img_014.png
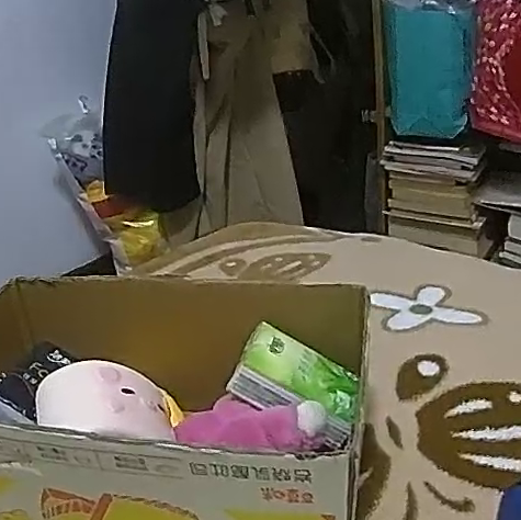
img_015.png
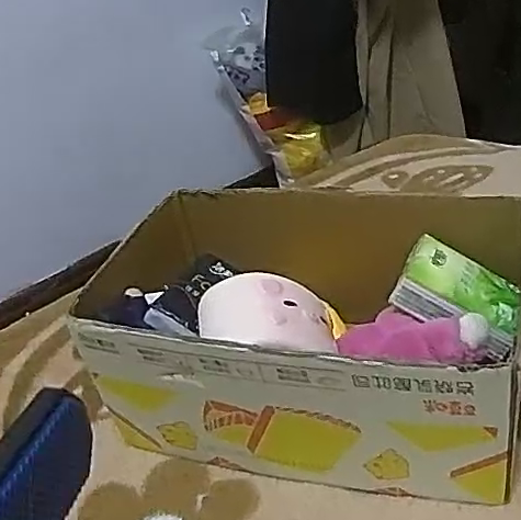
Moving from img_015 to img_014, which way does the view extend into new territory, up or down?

up

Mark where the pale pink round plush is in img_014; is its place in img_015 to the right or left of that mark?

right

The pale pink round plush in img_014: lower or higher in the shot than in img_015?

lower

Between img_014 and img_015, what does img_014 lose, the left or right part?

left

